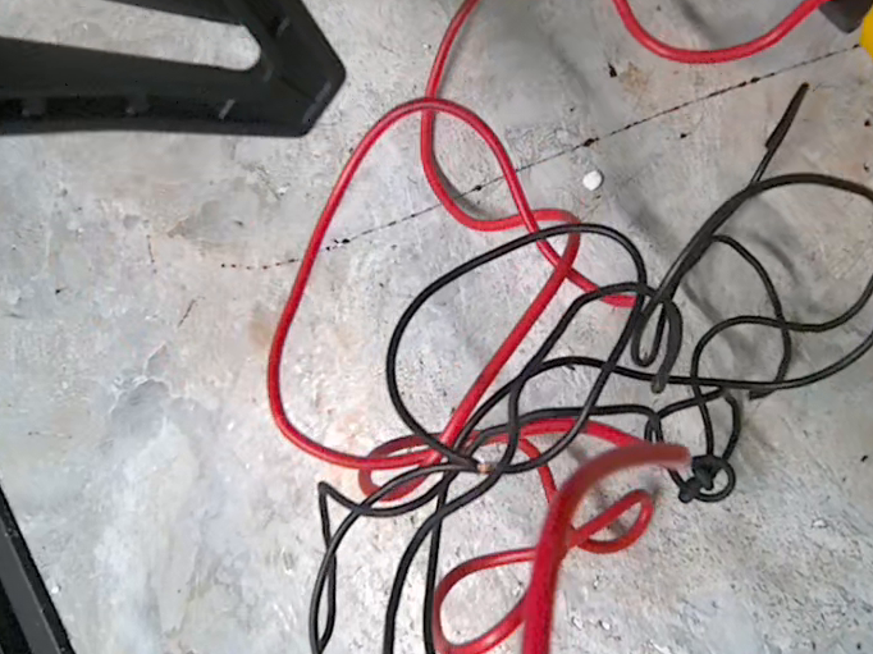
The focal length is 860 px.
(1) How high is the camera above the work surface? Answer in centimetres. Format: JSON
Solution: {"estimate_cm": 21.7}
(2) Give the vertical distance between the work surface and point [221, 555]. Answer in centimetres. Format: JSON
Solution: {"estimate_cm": 0.0}
